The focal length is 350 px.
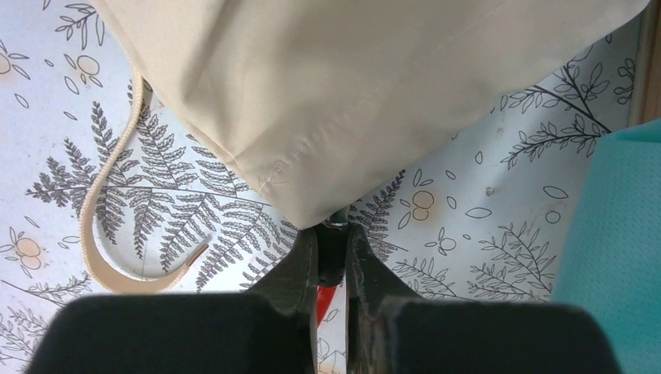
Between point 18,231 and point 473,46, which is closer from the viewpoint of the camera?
point 473,46

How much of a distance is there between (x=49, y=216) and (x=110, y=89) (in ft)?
0.22

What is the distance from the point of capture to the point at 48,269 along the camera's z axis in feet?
0.54

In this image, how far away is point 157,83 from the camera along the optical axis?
108mm

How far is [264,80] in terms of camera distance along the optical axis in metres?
0.12

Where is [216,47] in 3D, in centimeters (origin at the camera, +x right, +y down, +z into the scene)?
(-3.5, -4.2, 10.7)

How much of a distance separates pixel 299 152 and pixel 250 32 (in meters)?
0.04

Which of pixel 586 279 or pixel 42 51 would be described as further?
pixel 42 51

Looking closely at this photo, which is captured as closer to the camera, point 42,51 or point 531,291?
point 42,51

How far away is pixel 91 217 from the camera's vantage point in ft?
0.50

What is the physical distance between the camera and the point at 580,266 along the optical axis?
4.21 inches

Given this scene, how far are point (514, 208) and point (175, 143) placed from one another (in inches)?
5.60

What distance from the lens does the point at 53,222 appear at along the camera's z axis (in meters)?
0.15

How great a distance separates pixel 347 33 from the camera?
0.12 m

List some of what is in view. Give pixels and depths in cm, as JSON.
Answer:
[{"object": "teal T-shirt", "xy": [630, 235], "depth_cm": 9.5}]

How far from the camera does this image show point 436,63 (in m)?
0.11

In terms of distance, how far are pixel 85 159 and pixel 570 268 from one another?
185mm

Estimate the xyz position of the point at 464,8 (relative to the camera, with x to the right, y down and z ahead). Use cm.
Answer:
(4.1, -5.4, 10.6)
